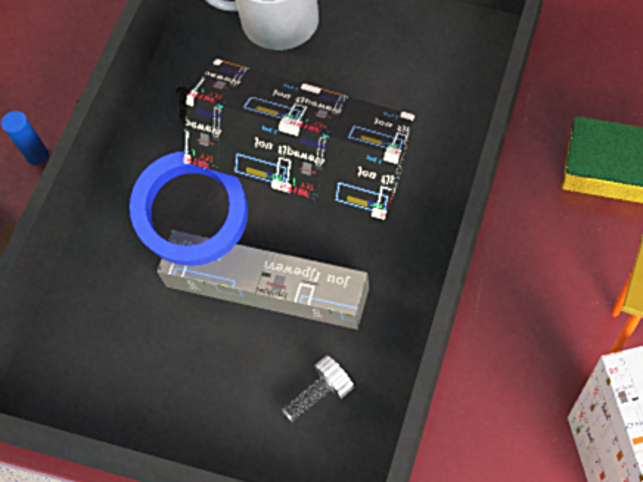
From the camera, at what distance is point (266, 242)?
96.4 centimetres

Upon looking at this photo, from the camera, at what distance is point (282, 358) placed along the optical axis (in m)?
0.91

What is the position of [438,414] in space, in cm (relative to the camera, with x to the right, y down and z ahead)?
(10.7, 15.9, 87.6)

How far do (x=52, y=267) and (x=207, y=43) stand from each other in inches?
11.57

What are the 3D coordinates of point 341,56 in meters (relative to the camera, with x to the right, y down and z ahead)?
(0.022, -0.197, 1.051)

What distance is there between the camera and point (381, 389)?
889 mm

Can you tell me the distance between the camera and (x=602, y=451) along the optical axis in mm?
762

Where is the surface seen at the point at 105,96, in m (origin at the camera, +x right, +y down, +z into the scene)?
(-0.210, -0.141, 0.987)

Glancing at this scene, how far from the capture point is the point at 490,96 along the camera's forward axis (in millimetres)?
1015

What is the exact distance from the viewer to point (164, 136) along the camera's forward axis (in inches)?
40.40

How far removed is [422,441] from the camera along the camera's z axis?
867 millimetres

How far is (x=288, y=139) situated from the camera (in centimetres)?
85.3

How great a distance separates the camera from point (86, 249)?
977 millimetres
